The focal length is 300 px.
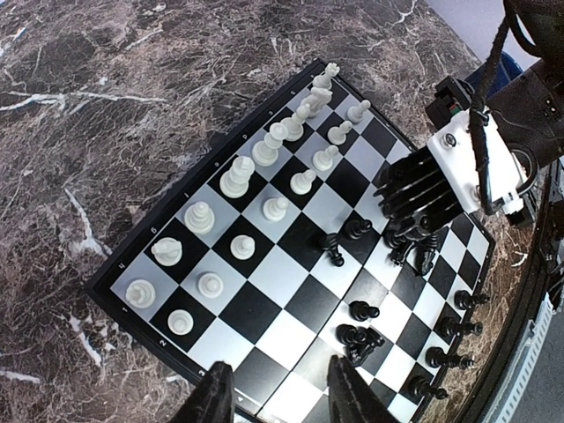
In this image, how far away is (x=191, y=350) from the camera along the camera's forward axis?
17.5 centimetres

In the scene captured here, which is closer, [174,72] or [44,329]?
[44,329]

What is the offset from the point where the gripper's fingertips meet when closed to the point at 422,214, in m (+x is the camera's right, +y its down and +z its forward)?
(0.056, -0.053, 0.017)

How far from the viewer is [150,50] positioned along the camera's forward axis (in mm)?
235

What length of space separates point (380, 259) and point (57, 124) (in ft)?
0.935

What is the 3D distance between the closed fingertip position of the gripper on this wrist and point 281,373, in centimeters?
11.0

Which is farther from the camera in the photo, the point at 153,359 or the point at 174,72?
the point at 174,72

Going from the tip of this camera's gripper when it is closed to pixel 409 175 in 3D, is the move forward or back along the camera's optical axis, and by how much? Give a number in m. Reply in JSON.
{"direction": "forward", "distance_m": 0.021}

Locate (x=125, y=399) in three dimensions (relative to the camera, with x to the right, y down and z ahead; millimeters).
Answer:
(-104, 131, 166)

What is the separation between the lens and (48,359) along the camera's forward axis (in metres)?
0.155

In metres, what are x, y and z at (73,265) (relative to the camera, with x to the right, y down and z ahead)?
(-0.141, 0.037, 0.179)

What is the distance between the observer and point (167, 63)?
237 millimetres

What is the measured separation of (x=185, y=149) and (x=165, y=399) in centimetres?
18.6

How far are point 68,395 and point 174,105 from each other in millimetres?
240

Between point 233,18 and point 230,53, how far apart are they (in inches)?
2.11

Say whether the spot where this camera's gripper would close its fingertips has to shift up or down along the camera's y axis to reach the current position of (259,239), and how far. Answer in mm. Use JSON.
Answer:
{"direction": "up", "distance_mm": 36}

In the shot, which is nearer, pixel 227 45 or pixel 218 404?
pixel 218 404

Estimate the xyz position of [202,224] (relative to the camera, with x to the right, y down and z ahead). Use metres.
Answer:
(-0.046, 0.007, 0.188)

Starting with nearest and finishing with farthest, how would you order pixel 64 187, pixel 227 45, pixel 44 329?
1. pixel 44 329
2. pixel 64 187
3. pixel 227 45

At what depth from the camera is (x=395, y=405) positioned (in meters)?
0.203

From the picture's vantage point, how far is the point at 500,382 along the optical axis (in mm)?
261

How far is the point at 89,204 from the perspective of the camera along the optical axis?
0.629ft

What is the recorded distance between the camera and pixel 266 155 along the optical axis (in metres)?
0.211

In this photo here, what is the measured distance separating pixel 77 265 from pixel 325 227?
183mm

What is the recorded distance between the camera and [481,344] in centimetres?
26.5

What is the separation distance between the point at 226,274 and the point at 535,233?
1.523ft

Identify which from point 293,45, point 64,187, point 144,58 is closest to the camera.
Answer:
point 64,187
